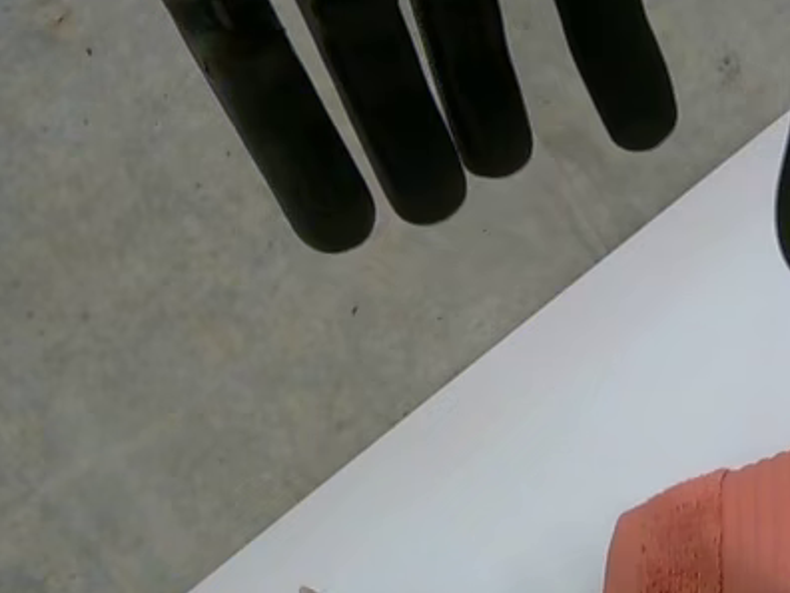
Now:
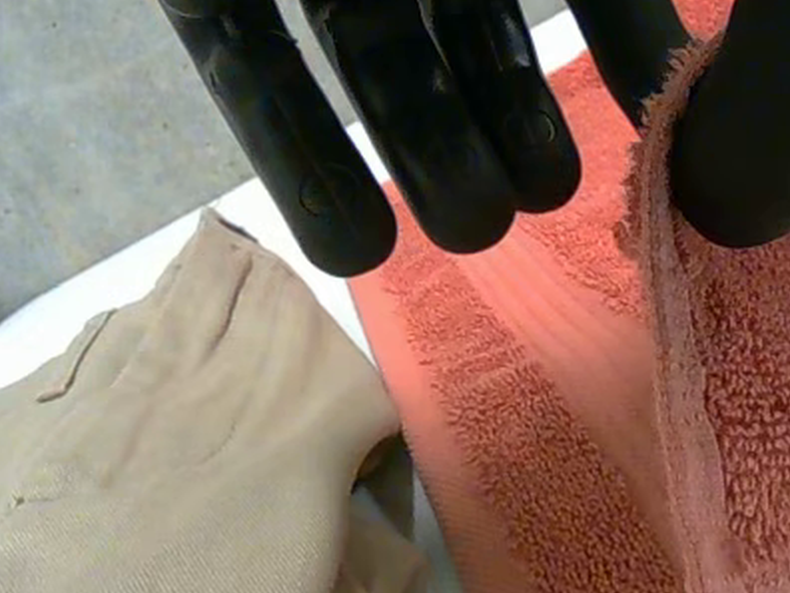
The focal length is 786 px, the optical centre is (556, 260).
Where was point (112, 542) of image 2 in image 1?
out of view
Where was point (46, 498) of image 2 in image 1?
out of view
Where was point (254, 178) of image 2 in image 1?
[309, 495]
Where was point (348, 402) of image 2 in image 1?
out of view
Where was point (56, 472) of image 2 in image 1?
out of view
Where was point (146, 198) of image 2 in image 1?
[207, 535]
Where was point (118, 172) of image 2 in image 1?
[179, 515]
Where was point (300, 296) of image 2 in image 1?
out of view
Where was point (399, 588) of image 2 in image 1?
out of view
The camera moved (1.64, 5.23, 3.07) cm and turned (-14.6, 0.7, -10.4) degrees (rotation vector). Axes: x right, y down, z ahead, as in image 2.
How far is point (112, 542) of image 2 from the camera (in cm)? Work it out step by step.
In image 1: out of view, so can't triangulate
Estimated depth ~ 14.5 cm
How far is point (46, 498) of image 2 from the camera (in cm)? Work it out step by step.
In image 1: out of view, so can't triangulate
Estimated depth ~ 16.0 cm
